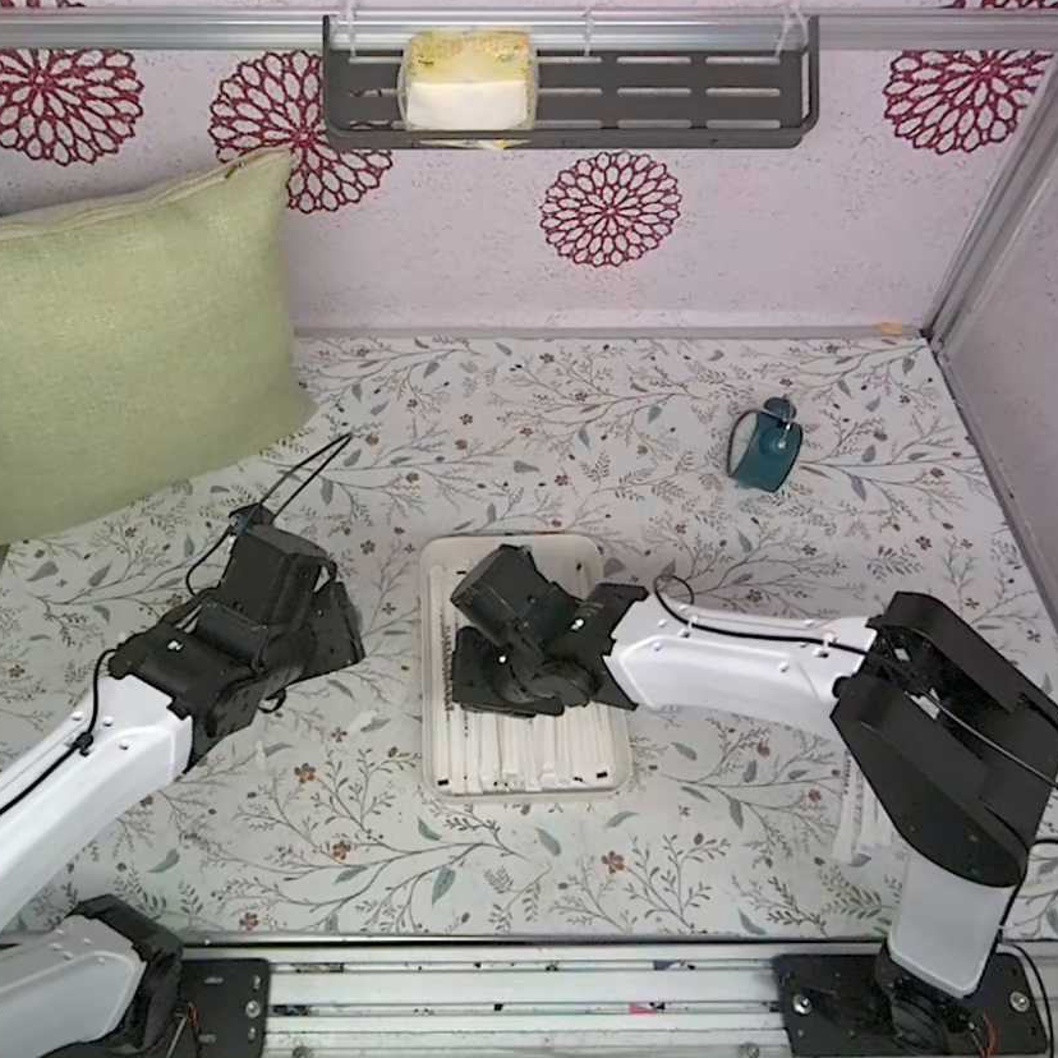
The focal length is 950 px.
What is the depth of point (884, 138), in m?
1.085
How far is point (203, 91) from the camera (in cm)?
101.8
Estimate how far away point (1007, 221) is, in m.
1.120
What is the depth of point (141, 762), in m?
0.540
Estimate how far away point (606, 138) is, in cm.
94.9
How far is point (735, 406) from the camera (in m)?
1.168
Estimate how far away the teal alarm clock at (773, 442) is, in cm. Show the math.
Edge pixels: (759, 487), (787, 398)
Real size: about 10.3 cm
Size in pixels = sqrt((787 - 759)^2 + (487 - 398)^2) = 93 px
Distance = focal length * real size / size in pixels = 950 * 10.3 / 93 = 105.2 cm
